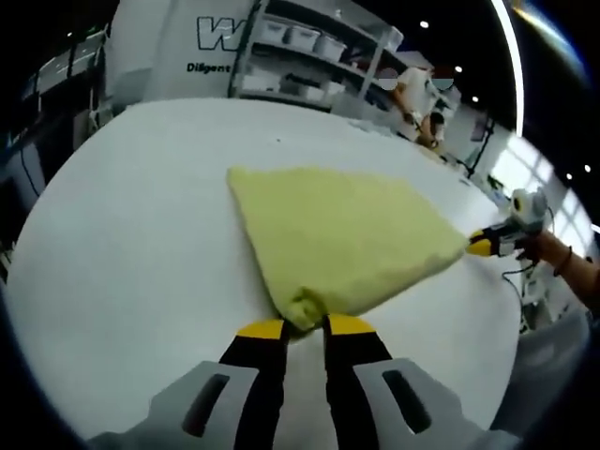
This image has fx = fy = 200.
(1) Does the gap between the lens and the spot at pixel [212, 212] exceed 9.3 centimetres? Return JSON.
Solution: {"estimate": true}
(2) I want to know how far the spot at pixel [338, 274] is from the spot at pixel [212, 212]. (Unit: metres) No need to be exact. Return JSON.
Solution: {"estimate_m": 0.13}
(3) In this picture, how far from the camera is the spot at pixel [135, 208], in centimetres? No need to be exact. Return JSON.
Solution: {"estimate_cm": 15}
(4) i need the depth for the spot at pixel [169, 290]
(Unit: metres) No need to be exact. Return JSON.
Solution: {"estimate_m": 0.11}
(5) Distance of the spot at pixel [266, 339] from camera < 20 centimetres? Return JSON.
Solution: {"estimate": true}
